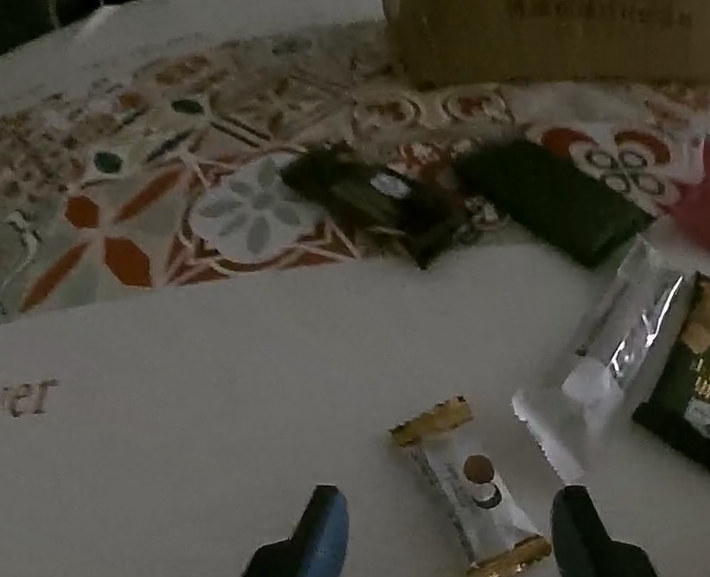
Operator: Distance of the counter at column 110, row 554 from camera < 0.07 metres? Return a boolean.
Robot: False
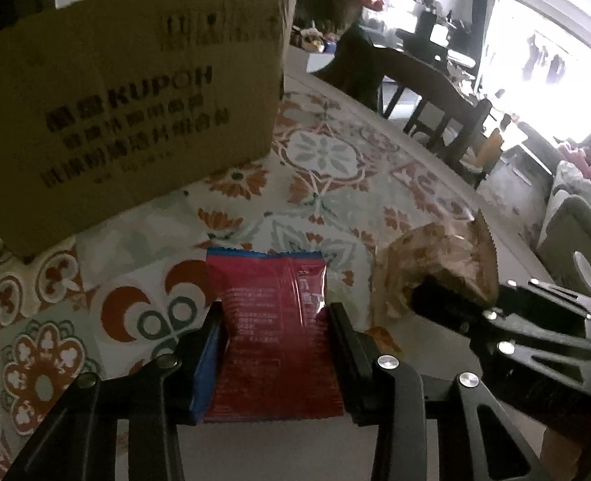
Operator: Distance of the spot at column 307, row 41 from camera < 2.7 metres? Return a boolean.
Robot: True
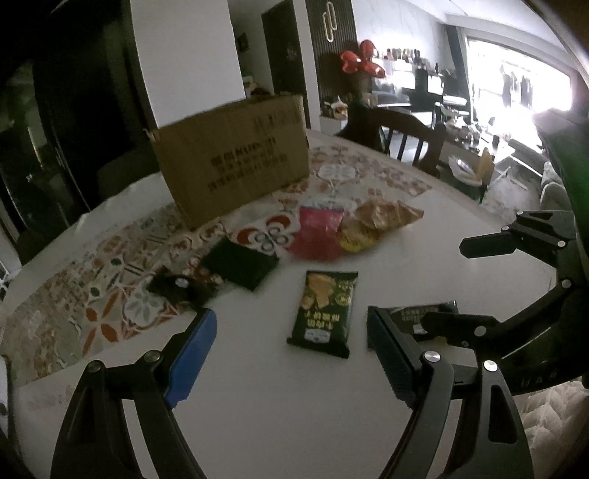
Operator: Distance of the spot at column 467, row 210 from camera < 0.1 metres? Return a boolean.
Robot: False
